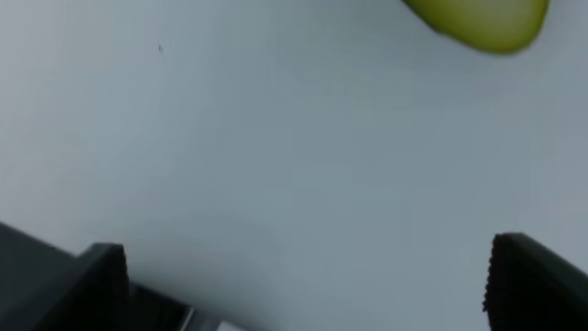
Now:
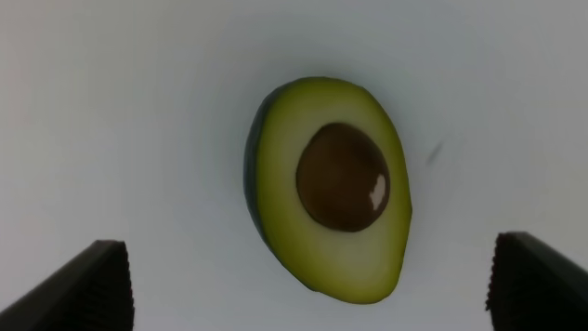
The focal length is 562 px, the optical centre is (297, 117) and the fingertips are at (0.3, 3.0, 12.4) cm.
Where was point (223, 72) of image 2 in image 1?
out of view
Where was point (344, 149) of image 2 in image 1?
out of view
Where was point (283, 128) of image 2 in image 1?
out of view
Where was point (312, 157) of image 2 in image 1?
out of view
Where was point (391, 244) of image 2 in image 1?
out of view
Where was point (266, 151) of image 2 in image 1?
out of view
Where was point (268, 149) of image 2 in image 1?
out of view
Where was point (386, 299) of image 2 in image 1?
[526, 53]
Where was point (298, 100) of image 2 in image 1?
out of view
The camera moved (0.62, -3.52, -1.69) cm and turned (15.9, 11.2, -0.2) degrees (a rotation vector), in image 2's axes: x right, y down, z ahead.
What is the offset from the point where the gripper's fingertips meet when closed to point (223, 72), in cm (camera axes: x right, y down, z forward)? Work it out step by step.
In image 1: out of view, so can't triangulate
Depth ≈ 23.3 cm
Right of the camera = (x − centre x) × depth ÷ focal length = (223 − 297) × 23.3 ÷ 562 = -3.1 cm
Down from the camera = (y − centre y) × depth ÷ focal length = (72 − 117) × 23.3 ÷ 562 = -1.9 cm
From the fingertips = (right, down, depth) − fingertips = (-3.1, -1.9, 23.3) − (0.3, 3.0, 12.4) = (-3.4, -4.9, 10.9) cm
Between the fingers? no
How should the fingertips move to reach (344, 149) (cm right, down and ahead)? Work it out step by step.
In image 1: out of view, so can't triangulate
Depth ≈ 19.8 cm
Right of the camera = (x − centre x) × depth ÷ focal length = (344 − 297) × 19.8 ÷ 562 = 1.7 cm
Down from the camera = (y − centre y) × depth ÷ focal length = (149 − 117) × 19.8 ÷ 562 = 1.1 cm
From the fingertips = (right, down, depth) − fingertips = (1.7, 1.1, 19.8) − (0.3, 3.0, 12.4) = (1.4, -1.9, 7.4) cm
Between the fingers? no
